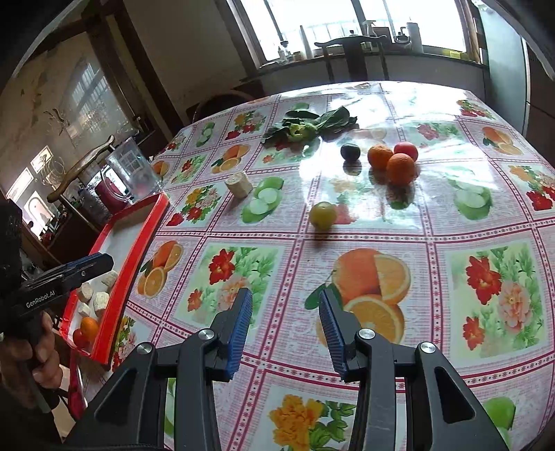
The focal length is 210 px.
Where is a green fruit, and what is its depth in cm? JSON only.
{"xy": [322, 215], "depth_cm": 19.3}
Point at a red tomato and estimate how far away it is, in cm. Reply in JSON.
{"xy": [403, 147], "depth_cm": 21.6}
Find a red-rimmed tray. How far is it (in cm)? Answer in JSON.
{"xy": [130, 230], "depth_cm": 35.2}
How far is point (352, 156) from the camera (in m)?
0.256
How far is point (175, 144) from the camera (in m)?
0.503
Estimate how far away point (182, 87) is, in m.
1.378
